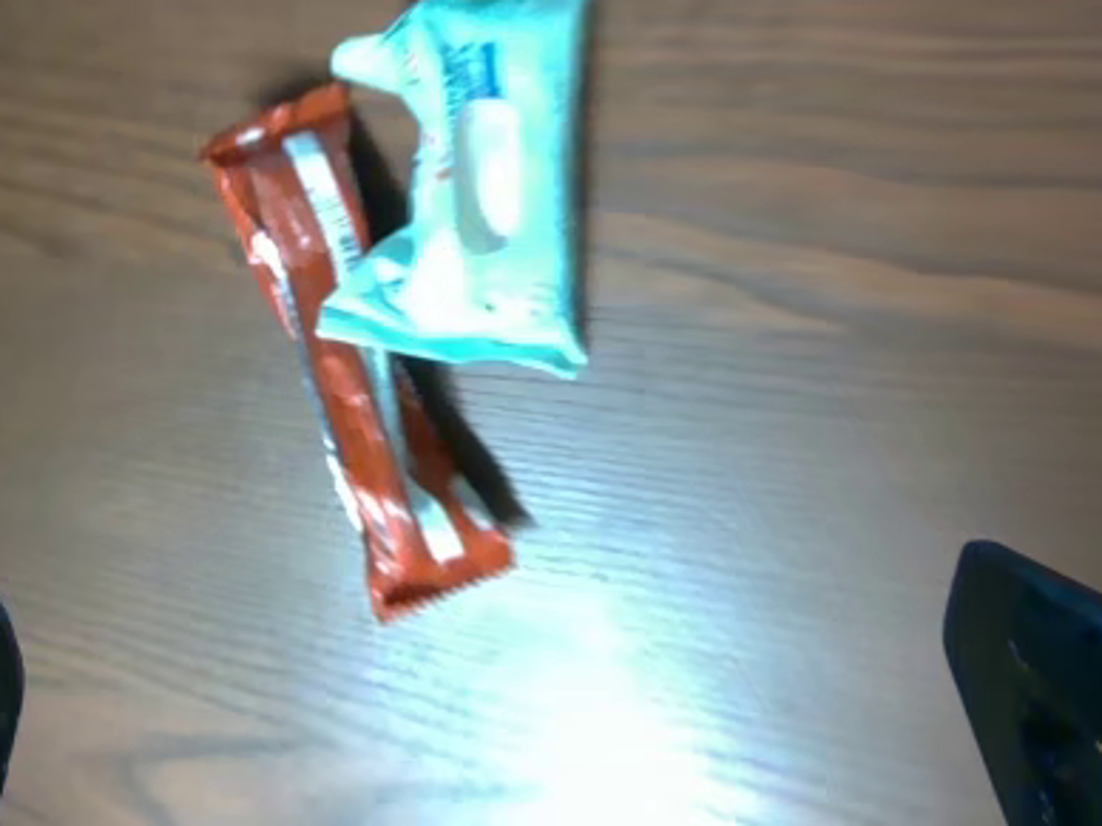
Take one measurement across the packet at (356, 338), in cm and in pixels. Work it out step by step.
True size ≈ 16.5 cm
Edges: (269, 110), (451, 587)
Size in pixels = √((451 - 269)² + (587 - 110)²) = 511 px
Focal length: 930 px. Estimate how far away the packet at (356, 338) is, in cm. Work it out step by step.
Distance = focal length · true size / size in pixels = 930 · 16.5 / 511 = 30.0 cm
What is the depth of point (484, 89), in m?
0.256
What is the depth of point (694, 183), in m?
0.283
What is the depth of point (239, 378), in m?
0.339
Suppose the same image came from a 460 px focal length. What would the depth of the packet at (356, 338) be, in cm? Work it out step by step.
Distance = focal length · true size / size in pixels = 460 · 16.5 / 511 = 14.9 cm
